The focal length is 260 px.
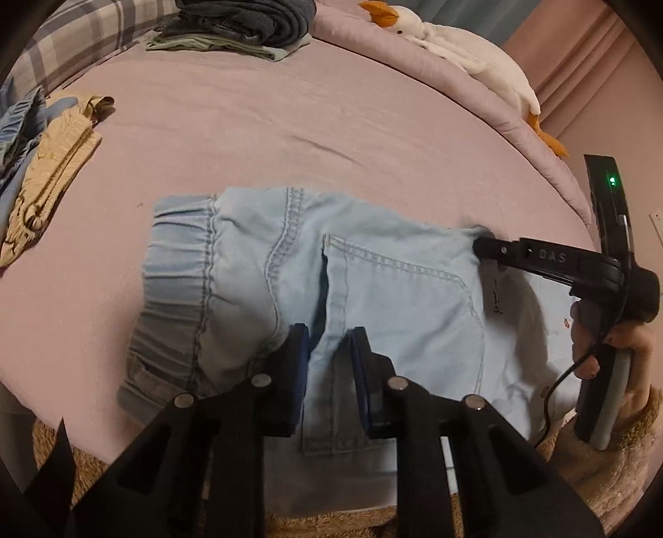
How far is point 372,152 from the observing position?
22.0cm

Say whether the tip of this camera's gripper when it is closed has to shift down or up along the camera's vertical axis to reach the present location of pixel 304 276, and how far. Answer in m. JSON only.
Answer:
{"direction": "up", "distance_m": 0.032}

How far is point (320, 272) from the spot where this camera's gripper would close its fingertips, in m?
0.035

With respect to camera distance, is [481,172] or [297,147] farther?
[481,172]

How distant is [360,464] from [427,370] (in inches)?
2.51

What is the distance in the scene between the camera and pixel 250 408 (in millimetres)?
62

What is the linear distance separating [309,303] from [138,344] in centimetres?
8.3

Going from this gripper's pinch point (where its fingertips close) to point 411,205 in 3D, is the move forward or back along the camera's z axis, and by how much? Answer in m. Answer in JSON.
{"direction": "forward", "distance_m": 0.074}

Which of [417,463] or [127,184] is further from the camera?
[127,184]

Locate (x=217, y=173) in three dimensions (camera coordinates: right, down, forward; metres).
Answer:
(-0.077, -0.065, 0.150)

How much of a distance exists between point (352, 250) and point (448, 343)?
0.266 ft

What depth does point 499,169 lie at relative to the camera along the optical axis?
363 mm

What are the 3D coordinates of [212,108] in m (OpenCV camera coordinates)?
(-0.107, -0.146, 0.176)

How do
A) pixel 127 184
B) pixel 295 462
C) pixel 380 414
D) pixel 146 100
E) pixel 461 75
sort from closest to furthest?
pixel 380 414 → pixel 295 462 → pixel 127 184 → pixel 146 100 → pixel 461 75

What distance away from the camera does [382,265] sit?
5.69 inches

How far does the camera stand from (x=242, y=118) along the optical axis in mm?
182

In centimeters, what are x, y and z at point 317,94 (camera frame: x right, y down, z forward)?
(-1.7, -20.3, 24.3)

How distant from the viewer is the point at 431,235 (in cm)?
17.1

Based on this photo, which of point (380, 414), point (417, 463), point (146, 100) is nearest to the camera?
point (417, 463)

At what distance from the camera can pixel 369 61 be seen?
0.394 meters

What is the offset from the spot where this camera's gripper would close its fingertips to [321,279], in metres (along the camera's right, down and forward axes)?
(-0.005, -0.030, 0.001)

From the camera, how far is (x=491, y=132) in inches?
18.94

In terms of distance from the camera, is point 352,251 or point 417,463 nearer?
point 417,463

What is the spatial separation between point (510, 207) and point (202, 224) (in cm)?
38.6

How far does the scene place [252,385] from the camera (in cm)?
7.2

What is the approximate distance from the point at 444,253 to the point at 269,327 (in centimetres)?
13.5

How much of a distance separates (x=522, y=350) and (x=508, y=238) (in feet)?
0.463
